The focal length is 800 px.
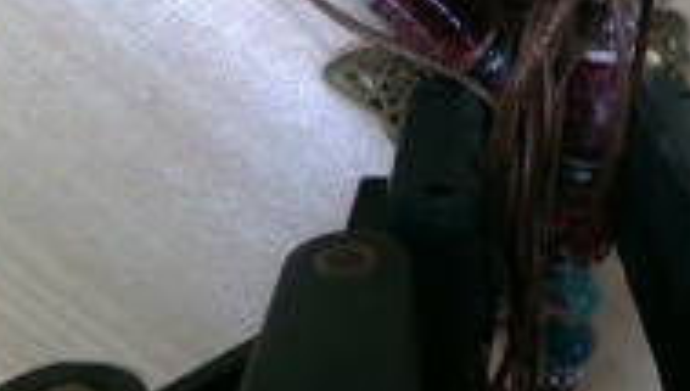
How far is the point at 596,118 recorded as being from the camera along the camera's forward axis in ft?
0.271

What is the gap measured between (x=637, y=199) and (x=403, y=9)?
0.032m

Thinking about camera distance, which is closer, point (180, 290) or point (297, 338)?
point (297, 338)

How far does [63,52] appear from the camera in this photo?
0.114 metres

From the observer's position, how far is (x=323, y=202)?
11.6 cm

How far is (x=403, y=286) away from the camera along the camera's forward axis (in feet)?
0.229

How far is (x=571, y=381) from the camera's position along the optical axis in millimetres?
93

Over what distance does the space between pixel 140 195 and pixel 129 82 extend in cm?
1.6

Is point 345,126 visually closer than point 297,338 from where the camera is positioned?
No

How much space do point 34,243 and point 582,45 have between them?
0.278 feet

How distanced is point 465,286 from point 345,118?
0.042m

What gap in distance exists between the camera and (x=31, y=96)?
11.7 cm

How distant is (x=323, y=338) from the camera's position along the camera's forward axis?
0.212ft

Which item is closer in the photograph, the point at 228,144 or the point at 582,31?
the point at 582,31

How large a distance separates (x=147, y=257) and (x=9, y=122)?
0.027m

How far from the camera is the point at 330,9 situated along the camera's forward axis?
10.5 cm

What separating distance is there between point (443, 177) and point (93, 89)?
0.198 ft

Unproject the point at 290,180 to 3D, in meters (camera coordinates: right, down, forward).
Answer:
(-0.007, -0.002, 0.115)

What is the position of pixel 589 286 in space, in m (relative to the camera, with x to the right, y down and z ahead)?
(0.029, 0.011, 0.092)

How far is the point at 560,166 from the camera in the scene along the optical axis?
0.280ft

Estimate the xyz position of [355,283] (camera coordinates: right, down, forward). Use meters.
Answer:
(0.001, 0.007, 0.071)
